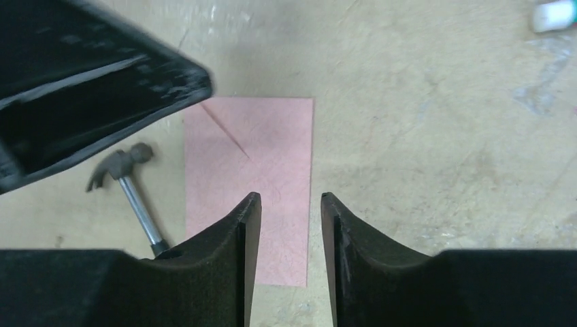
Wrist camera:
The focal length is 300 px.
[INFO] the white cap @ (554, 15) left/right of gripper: right
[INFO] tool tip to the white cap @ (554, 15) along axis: 0.125 m
